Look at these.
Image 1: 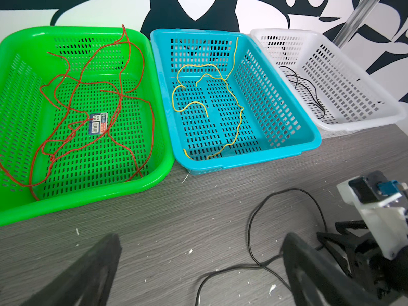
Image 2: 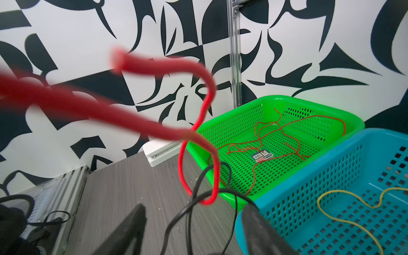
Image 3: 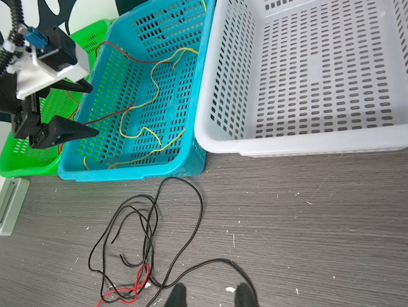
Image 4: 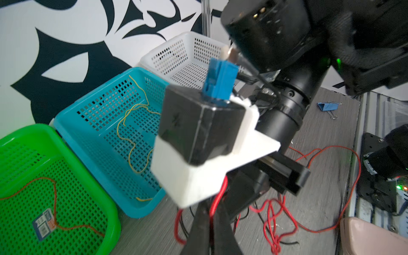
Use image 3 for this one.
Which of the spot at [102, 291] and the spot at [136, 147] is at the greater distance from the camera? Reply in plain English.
Comparing the spot at [136, 147] and the spot at [102, 291], the more distant object is the spot at [136, 147].

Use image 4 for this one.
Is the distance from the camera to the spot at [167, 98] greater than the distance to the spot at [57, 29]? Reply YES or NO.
NO

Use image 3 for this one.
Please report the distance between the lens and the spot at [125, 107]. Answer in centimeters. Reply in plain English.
The distance from the camera to the spot at [125, 107] is 48.4 cm.

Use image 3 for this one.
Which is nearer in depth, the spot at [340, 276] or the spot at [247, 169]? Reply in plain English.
Depth-wise, of the spot at [340, 276] and the spot at [247, 169], the nearer is the spot at [340, 276].

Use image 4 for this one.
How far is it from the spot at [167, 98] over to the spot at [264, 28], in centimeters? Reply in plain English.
Measured in 3D, the distance from the spot at [167, 98] to the spot at [264, 28] is 8.6 cm.

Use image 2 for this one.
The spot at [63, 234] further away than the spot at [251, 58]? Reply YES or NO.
NO

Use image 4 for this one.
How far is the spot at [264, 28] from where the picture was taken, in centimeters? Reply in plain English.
The z-distance from the camera to the spot at [264, 28] is 10.1 cm.

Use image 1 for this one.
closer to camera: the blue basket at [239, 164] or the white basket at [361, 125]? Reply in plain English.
Between the white basket at [361, 125] and the blue basket at [239, 164], the nearer to the camera turns out to be the blue basket.

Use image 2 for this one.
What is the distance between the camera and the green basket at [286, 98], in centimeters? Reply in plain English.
The distance between the lens and the green basket at [286, 98] is 46.0 cm.

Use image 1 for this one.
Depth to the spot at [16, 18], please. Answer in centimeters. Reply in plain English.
The z-distance from the camera to the spot at [16, 18] is 32.2 cm.

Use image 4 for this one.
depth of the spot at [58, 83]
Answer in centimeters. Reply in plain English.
The spot at [58, 83] lies at roughly 39.1 cm from the camera.

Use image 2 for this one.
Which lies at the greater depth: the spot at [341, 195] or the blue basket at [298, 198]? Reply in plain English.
Seen from the camera, of the spot at [341, 195] and the blue basket at [298, 198] the further one is the spot at [341, 195].

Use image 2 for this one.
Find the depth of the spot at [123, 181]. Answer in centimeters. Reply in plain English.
The distance between the lens and the spot at [123, 181] is 45.2 cm.

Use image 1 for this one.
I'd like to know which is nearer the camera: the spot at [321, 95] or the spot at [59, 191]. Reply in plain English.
Measured from the camera, the closer of the spot at [321, 95] and the spot at [59, 191] is the spot at [59, 191].

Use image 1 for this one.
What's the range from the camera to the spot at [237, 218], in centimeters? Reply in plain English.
The distance between the camera and the spot at [237, 218] comes out to 31.1 cm.

